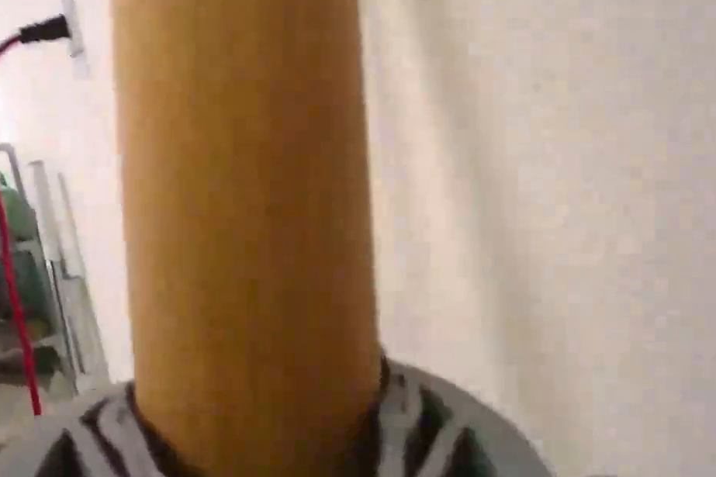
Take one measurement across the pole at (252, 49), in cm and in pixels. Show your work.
Actual span ~ 3.1 cm
Edge pixels: (115, 58), (358, 43)
Span in pixels = sqrt((358 - 115)**2 + (58 - 43)**2) = 243 px
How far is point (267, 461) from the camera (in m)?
0.091
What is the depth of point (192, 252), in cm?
8.9
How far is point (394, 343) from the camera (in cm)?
40.8
